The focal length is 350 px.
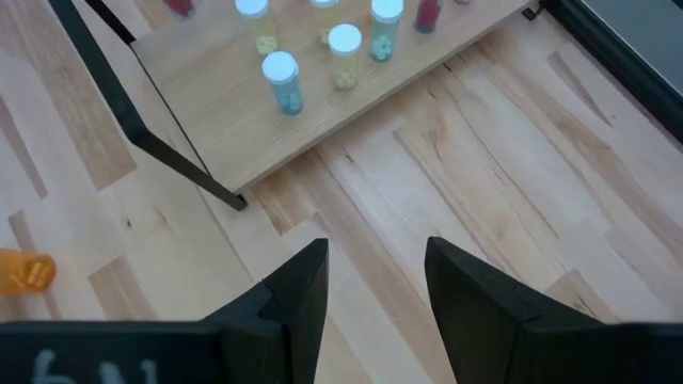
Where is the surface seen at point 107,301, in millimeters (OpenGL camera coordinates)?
(-230, -105, -328)

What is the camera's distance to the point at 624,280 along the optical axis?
33.2 centimetres

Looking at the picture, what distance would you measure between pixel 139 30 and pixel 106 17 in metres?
0.102

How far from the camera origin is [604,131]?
1.220 feet

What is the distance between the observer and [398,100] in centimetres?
38.2

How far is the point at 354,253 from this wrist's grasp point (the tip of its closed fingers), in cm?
23.3

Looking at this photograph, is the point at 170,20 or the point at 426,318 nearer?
the point at 426,318

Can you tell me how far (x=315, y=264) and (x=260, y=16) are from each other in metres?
0.272

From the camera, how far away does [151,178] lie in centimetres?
35.9

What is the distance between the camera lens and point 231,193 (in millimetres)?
301

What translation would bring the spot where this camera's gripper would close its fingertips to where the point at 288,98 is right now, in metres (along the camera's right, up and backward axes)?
(-0.061, 0.099, -0.188)

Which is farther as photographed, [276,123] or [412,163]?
[412,163]

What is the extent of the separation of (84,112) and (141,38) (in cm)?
10.9

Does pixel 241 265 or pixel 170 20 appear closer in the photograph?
pixel 241 265

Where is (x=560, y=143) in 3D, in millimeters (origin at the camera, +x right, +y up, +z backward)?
(229, 52, -369)

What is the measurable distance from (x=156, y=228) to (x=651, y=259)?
0.492 m

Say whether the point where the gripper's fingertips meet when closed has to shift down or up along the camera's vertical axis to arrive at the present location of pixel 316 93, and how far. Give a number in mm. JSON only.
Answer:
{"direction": "up", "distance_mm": 114}

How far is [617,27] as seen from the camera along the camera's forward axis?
15.09 inches

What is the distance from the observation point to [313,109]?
0.330 meters

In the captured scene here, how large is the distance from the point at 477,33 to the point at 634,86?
19.2cm

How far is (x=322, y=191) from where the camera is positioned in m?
0.355

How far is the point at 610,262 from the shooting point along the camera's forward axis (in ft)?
1.102

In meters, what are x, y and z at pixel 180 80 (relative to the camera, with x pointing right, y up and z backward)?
(-0.164, 0.110, -0.338)

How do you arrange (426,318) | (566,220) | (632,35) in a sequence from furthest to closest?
(632,35) > (566,220) > (426,318)

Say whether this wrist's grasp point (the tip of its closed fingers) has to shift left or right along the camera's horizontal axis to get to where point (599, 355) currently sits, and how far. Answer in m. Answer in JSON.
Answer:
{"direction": "right", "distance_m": 0.020}

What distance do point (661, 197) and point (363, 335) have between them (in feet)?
1.099

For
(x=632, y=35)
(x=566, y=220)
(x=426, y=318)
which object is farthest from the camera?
(x=632, y=35)
